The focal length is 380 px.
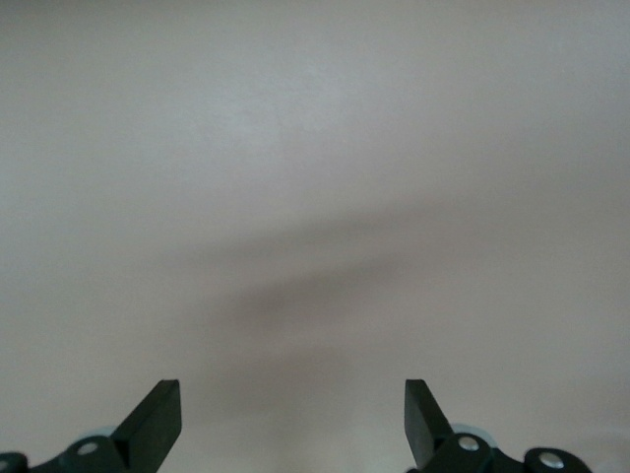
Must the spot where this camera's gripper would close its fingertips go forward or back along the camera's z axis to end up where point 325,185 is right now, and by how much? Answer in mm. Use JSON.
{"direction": "forward", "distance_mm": 384}

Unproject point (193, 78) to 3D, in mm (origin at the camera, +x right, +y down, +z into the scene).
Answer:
(-166, -216, 506)

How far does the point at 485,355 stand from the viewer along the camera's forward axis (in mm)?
623

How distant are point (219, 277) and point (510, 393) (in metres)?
0.521

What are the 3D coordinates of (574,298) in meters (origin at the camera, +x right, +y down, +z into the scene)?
(0.416, 0.093, 0.613)

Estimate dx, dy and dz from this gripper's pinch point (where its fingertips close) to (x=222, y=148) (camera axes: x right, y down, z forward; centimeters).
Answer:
(-12.1, -19.0, 36.3)

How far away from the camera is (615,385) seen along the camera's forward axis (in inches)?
25.75

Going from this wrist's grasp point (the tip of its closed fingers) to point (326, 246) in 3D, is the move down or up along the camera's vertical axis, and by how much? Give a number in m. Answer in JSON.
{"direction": "up", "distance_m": 0.053}

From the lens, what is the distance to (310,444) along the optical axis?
25.05 inches

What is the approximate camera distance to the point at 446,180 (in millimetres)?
559

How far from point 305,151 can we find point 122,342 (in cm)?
39.8

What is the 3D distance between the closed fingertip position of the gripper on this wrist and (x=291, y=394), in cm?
48.7

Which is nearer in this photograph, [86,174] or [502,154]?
[86,174]

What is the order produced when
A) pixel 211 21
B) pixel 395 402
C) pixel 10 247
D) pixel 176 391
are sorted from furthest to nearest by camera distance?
pixel 395 402
pixel 10 247
pixel 211 21
pixel 176 391

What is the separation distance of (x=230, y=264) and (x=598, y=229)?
1.867ft

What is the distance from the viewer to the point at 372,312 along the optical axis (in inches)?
23.38

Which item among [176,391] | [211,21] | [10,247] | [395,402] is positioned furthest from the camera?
[395,402]

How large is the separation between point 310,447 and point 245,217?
0.402 metres

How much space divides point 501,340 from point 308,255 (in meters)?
0.348

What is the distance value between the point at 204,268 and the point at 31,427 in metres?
0.378

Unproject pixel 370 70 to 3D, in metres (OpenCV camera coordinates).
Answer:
(0.072, -0.233, 0.520)

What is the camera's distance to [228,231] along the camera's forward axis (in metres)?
0.552

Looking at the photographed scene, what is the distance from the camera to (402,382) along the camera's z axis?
24.53 inches

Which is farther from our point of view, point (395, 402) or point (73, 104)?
point (395, 402)

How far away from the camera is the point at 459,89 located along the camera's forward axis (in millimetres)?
533

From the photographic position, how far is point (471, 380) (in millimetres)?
632

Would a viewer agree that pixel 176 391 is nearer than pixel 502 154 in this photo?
Yes
